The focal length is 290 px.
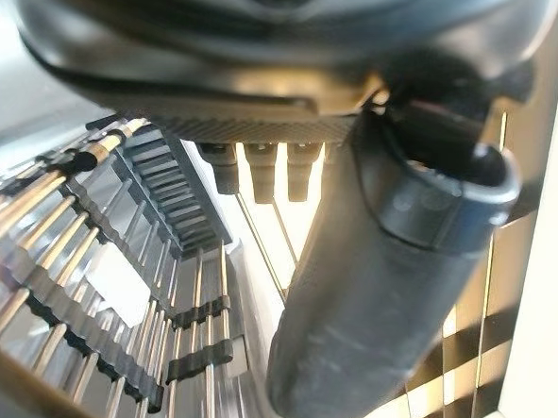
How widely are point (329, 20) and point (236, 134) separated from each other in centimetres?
3.9

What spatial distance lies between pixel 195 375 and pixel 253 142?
0.26 m

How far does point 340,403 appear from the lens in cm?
6.8

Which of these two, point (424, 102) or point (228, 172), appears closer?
point (424, 102)

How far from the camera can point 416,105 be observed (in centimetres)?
5.0

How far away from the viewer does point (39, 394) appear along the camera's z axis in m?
0.09

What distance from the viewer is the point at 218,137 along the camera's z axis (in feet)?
0.27

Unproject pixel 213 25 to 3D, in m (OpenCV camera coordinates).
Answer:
(-0.010, -0.028, 0.047)

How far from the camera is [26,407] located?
3.29 inches

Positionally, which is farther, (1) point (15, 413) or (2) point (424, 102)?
(1) point (15, 413)

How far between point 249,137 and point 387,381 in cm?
7.0

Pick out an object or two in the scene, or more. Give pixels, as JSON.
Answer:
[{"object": "dish rack", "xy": [108, 309]}]

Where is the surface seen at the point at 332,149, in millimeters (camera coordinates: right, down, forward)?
(18, -19, 95)

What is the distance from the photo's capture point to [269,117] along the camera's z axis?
0.07 metres

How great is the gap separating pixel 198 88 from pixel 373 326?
57 millimetres

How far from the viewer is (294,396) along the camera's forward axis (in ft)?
0.23

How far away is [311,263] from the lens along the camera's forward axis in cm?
6.0

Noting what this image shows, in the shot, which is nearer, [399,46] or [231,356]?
[399,46]
